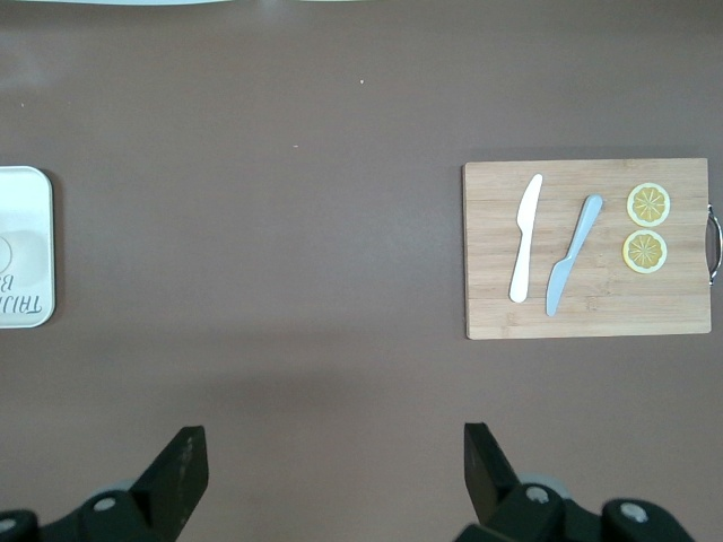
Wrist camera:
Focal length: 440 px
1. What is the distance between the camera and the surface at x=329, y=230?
Relative to the camera, the surface at x=329, y=230 sits at a depth of 59.9 cm.
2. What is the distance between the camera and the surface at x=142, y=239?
Relative to the camera, the surface at x=142, y=239 sits at a depth of 60.0 cm.
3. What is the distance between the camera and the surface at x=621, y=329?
Relative to the camera, the surface at x=621, y=329 sits at a depth of 58.5 cm.
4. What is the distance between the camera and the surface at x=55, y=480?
Relative to the camera, the surface at x=55, y=480 sits at a depth of 59.7 cm.
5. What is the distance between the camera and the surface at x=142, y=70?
Relative to the camera, the surface at x=142, y=70 sits at a depth of 60.1 cm.
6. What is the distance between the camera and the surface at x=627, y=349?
Relative to the camera, the surface at x=627, y=349 sits at a depth of 59.4 cm.
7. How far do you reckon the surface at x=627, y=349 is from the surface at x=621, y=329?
The distance from the surface at x=627, y=349 to the surface at x=621, y=329 is 3.3 cm.
